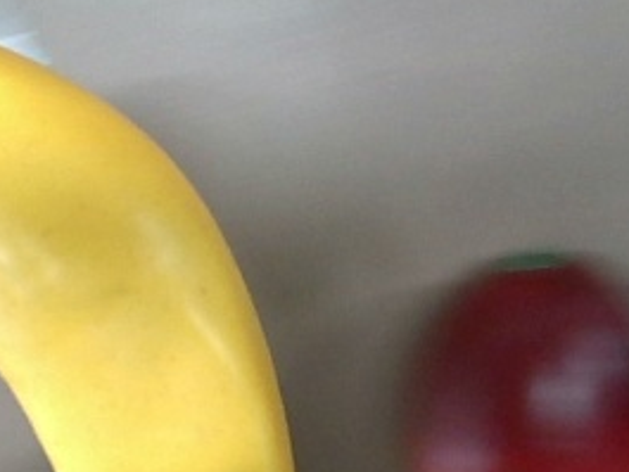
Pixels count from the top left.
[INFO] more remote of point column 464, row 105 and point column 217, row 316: point column 464, row 105
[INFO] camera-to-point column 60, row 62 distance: 233 mm
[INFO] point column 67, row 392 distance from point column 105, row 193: 28 mm
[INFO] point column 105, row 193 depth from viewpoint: 124 mm
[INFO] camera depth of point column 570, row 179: 248 mm
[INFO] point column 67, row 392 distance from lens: 127 mm
